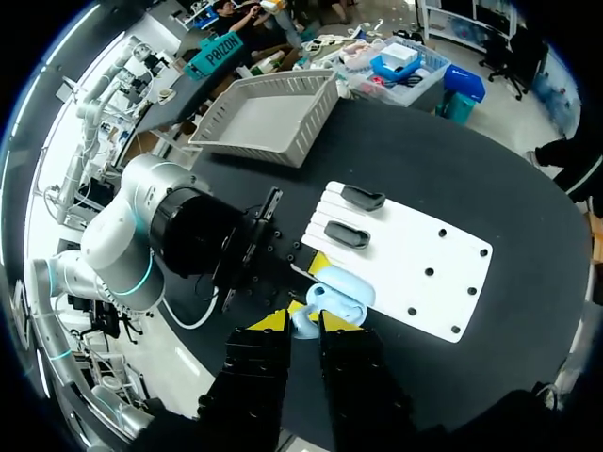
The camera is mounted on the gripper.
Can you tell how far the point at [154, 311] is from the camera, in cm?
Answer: Somewhere near 168 centimeters.
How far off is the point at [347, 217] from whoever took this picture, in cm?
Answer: The camera is 30 centimeters from the point at [347, 217].
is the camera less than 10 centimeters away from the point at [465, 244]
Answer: no
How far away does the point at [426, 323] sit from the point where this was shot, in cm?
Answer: Estimated at 23 centimeters.
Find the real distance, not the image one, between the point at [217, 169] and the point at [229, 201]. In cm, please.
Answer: About 13 centimeters, straight-line.
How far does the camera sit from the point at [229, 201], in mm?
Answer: About 411 millimeters.
